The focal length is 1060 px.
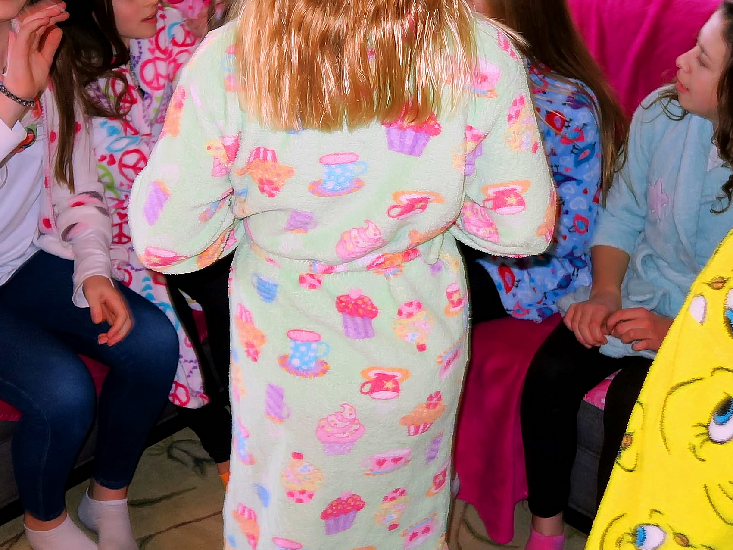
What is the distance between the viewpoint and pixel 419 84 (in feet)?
3.71

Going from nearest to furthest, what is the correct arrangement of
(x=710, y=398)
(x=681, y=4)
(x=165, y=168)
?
(x=710, y=398) < (x=165, y=168) < (x=681, y=4)

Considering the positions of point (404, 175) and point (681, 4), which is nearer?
point (404, 175)

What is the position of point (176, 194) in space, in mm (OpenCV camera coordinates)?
(-210, -90, 1169)

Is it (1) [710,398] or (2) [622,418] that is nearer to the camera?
(1) [710,398]

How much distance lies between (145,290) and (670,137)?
104 cm

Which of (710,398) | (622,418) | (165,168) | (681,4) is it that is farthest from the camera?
(681,4)

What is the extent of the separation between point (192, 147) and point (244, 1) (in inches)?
6.6

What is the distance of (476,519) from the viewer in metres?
2.30

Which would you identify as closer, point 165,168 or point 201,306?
point 165,168

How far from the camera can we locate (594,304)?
2.00 m

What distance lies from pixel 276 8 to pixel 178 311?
1077 mm

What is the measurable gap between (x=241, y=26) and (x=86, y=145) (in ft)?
3.52

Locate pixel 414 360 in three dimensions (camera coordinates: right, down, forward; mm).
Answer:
(56, 100, 1272)

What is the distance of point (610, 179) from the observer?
82.1 inches

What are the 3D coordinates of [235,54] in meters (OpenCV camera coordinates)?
(-0.14, -0.24, 1.12)

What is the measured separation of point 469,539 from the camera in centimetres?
225

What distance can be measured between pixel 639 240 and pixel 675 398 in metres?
1.14

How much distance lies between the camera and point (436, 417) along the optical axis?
4.44ft

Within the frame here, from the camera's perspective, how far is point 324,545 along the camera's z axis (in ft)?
4.50

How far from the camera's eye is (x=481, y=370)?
2059 millimetres

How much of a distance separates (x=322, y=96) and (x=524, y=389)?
103cm

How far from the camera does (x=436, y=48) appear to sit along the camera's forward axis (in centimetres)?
113
